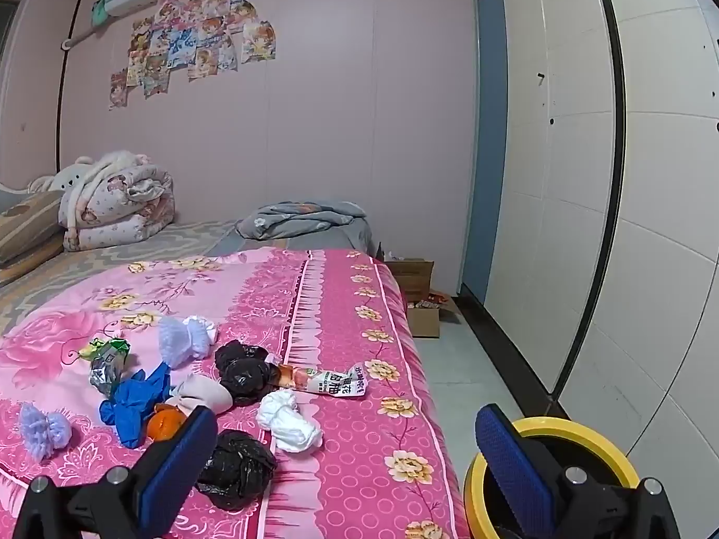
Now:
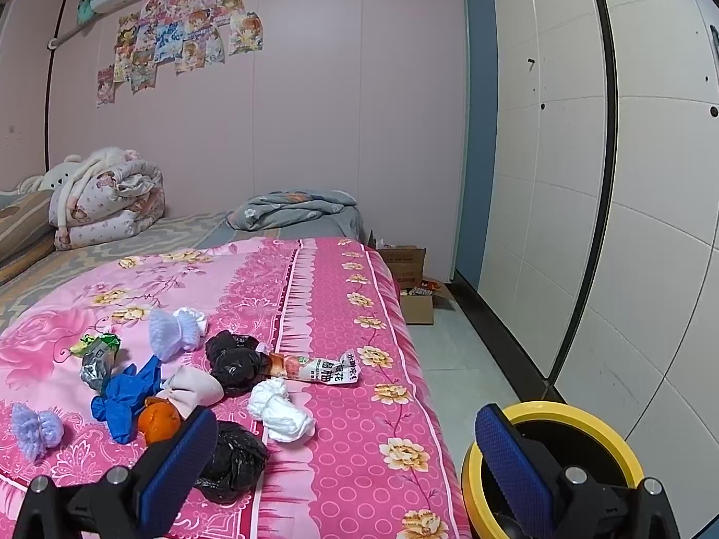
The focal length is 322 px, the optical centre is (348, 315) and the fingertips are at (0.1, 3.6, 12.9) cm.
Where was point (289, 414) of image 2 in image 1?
[297, 425]
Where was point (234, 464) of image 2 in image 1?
[243, 472]
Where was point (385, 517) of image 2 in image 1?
[389, 527]
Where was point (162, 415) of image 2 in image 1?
[171, 422]
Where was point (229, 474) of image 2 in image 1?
[238, 482]
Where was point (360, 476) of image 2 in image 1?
[365, 486]
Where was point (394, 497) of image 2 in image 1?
[398, 508]
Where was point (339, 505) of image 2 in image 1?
[344, 514]
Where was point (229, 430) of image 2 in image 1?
[239, 439]
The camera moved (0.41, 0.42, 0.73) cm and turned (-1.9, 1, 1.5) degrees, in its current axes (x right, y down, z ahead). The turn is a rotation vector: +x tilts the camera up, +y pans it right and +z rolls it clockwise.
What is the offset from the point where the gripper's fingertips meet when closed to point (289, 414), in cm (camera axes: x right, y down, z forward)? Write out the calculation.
Same point in image 1: (297, 425)
Lens distortion: small
Corrected for the turn = (297, 425) rotated by (1.9, -1, -1.5) degrees = (295, 415)
Shift in x = 295 - 289 = 6 px, too small to triangulate
Estimated depth ≈ 28.2 cm
Right of the camera ≈ -5.5 cm
Down from the camera ≈ 9.1 cm
Offset = (right, down, depth) - fingertips = (-5.5, 9.1, 28.2) - (0.1, 3.6, 12.9) = (-5.6, 5.5, 15.3) cm
Between the fingers? no
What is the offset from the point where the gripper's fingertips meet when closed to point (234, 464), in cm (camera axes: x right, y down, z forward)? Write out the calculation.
Same point in image 1: (243, 472)
Lens distortion: too large to triangulate
Estimated depth ≈ 21.6 cm
Right of the camera ≈ -8.8 cm
Down from the camera ≈ 11.4 cm
Offset = (right, down, depth) - fingertips = (-8.8, 11.4, 21.6) - (0.1, 3.6, 12.9) = (-8.9, 7.8, 8.7) cm
Between the fingers? no
